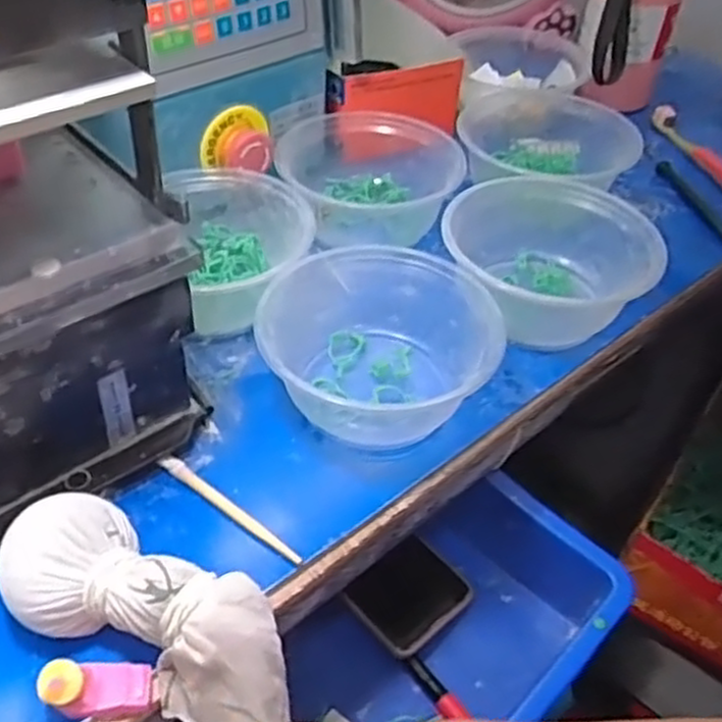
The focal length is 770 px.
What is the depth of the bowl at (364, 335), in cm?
46.7
